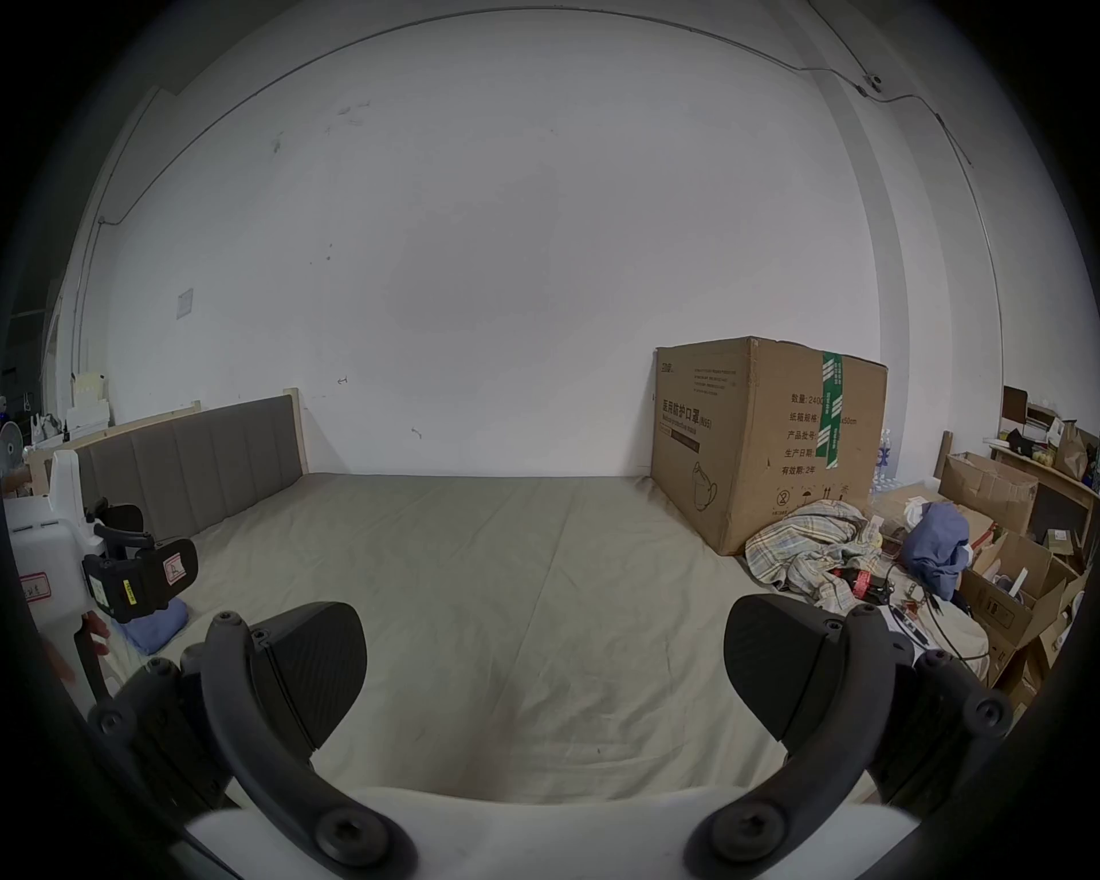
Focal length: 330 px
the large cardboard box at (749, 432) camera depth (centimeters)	60.1
